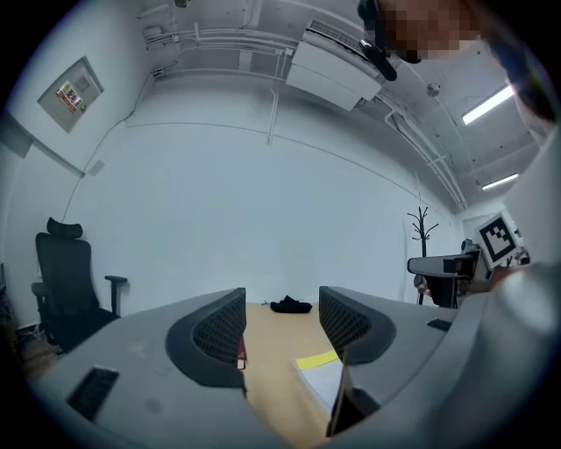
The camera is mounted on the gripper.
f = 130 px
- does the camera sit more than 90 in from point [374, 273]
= nope
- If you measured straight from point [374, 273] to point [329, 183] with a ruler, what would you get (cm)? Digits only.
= 96.2
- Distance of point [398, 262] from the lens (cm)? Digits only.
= 122.3
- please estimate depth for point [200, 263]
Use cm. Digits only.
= 74.1
